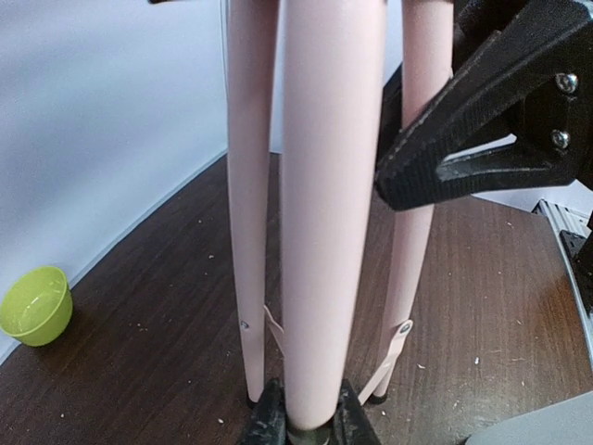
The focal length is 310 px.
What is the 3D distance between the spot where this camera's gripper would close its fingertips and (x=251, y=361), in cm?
9.4

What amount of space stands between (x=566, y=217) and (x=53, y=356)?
0.912 m

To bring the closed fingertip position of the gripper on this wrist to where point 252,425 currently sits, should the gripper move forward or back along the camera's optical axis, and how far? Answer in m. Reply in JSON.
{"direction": "back", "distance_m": 0.029}

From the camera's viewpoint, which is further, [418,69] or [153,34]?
[153,34]

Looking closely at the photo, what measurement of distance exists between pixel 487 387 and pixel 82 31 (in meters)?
0.663

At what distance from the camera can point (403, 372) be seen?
0.287 m

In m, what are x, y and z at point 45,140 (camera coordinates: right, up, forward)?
(-0.336, 0.119, 0.299)

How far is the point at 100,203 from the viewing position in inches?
16.22

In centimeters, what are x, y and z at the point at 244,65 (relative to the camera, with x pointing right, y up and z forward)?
(-1.5, 4.1, 6.9)

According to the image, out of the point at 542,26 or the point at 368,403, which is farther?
the point at 368,403

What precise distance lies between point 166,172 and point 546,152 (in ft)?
1.890

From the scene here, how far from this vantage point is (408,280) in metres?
0.119

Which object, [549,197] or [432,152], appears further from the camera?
[549,197]

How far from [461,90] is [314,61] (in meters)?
0.053

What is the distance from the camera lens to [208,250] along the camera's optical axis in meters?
0.423

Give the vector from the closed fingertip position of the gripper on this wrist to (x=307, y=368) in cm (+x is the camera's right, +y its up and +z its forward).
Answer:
(-0.1, 2.6, -3.5)

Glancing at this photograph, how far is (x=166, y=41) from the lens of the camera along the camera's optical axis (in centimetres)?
44.2

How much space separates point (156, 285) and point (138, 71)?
33.8 cm

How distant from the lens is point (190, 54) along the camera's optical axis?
50.8cm

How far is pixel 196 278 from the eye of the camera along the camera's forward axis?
382mm

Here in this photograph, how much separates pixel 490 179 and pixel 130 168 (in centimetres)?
51.5

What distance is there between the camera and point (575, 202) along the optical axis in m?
0.521

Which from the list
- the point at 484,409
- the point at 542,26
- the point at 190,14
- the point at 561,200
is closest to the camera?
the point at 542,26

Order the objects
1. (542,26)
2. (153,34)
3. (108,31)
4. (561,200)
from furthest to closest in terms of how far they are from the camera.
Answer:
1. (561,200)
2. (153,34)
3. (108,31)
4. (542,26)

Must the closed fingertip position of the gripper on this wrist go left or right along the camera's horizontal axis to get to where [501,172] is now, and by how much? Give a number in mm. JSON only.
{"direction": "right", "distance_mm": 60}

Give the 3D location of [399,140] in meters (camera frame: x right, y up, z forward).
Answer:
(0.025, 0.024, 0.078)

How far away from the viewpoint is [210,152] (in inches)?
25.82
